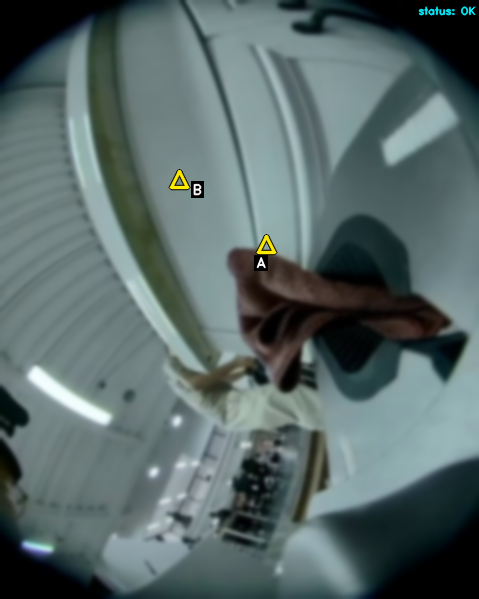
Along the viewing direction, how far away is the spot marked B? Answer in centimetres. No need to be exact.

It's about 9 centimeters away.

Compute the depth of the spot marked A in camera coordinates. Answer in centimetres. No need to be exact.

The camera is 10 centimeters from the spot marked A.

